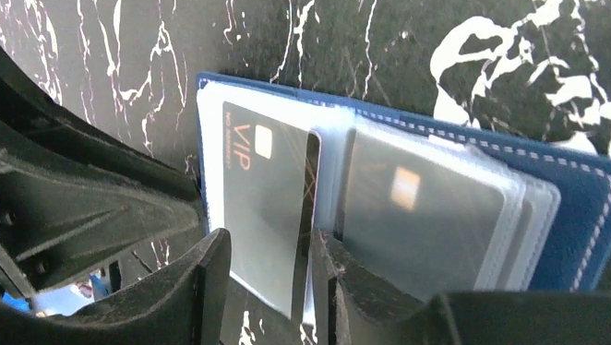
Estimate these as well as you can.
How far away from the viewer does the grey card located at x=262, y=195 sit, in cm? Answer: 16.3 centimetres
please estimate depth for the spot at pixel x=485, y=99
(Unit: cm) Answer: 11.1 centimetres
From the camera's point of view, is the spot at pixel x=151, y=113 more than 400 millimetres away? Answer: no
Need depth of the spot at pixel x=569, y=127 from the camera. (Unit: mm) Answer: 101 millimetres
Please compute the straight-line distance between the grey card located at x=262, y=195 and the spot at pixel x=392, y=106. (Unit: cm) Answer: 6.4 centimetres
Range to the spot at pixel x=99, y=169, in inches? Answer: 6.6 inches
